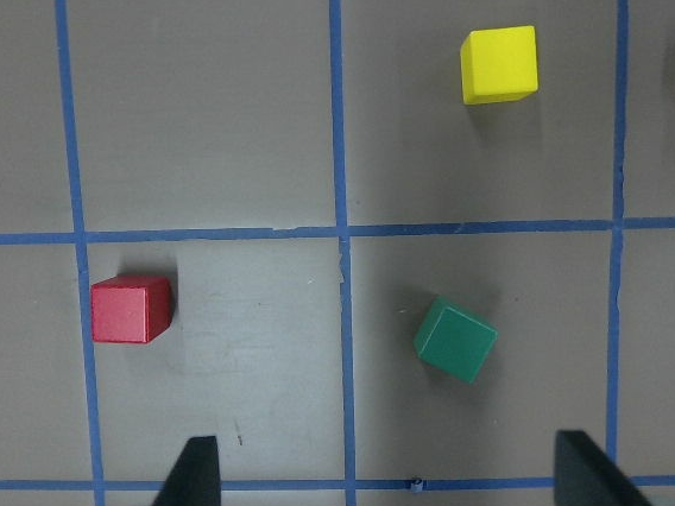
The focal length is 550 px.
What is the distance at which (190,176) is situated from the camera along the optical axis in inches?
19.42

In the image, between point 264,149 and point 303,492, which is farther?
point 303,492

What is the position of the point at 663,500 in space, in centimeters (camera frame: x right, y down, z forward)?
(30.3, 23.1, 51.1)

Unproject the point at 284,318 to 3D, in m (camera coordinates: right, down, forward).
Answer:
(-0.048, 0.060, 0.505)

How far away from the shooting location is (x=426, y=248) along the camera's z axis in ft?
1.62

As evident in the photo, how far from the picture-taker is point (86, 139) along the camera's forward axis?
0.49 m

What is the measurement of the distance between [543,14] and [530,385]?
1.069 ft

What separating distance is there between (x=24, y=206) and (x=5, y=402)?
0.619 ft

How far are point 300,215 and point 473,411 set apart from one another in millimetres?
240

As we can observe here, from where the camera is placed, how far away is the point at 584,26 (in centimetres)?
46.6

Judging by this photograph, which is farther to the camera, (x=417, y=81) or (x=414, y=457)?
(x=414, y=457)

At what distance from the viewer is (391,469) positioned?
517 mm

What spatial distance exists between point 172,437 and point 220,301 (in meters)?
0.14

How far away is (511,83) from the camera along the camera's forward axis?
1.399 feet

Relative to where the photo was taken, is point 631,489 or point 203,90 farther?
point 203,90

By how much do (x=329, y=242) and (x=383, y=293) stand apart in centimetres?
6.7

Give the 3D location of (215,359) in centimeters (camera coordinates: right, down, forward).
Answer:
(-11.3, 9.9, 51.3)

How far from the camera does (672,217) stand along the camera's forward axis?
481 mm

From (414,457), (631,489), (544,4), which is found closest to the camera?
(631,489)

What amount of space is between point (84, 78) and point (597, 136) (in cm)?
45.2

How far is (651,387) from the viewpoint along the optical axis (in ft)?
1.64

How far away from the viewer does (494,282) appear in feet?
1.62

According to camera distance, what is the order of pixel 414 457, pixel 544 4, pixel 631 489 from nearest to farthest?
pixel 631 489, pixel 544 4, pixel 414 457
